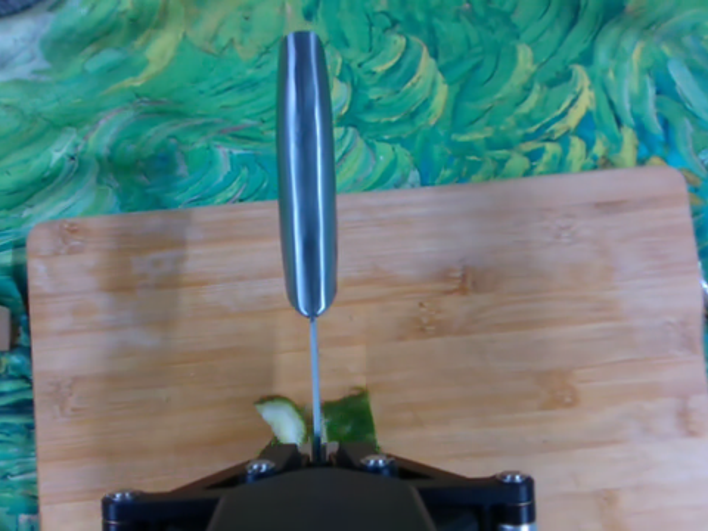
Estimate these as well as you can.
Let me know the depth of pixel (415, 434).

It's about 33.9 cm away.

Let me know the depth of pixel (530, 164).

It's about 37.5 cm away.

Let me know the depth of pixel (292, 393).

It's about 33.7 cm away.

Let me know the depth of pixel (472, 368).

It's about 34.4 cm away.

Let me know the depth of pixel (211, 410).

It's about 33.3 cm away.

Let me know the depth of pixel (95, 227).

It's about 34.1 cm away.

